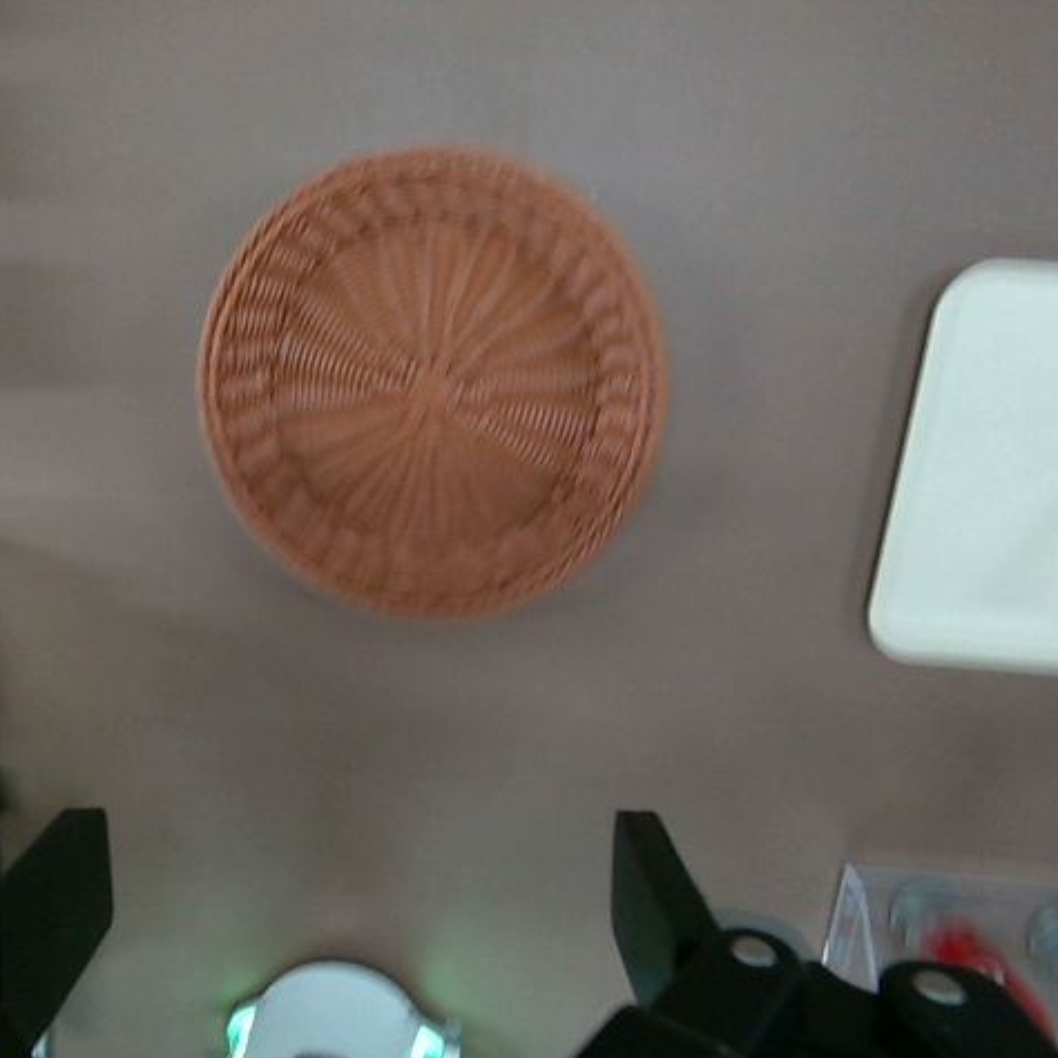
0.6 m of clearance, enough for the basket at (x=434, y=373)? True or false?
True
